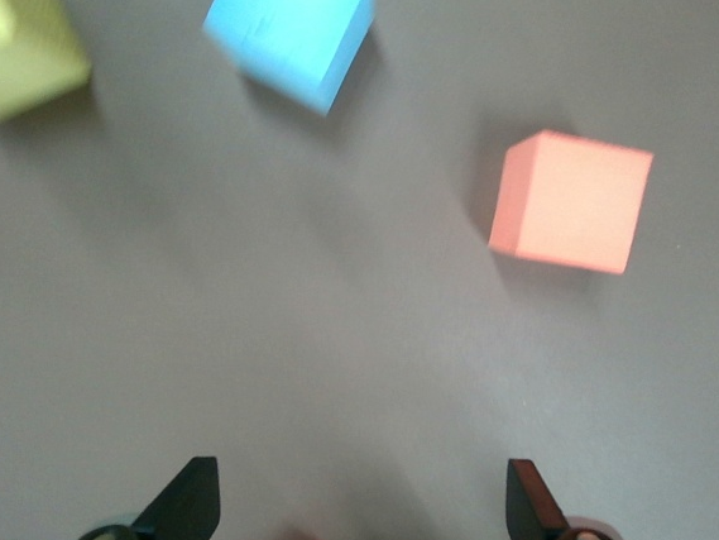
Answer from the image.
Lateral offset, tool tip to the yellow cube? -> 17.3 cm left
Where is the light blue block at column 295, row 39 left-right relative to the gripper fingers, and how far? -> 3.6 cm left
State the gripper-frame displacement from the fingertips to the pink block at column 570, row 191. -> 10.0 cm right, 11.0 cm up and 9.4 cm forward
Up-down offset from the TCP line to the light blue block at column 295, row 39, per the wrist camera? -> 17.9 cm up
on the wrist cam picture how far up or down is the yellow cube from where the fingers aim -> 17.8 cm up
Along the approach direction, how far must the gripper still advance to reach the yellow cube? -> 10.2 cm
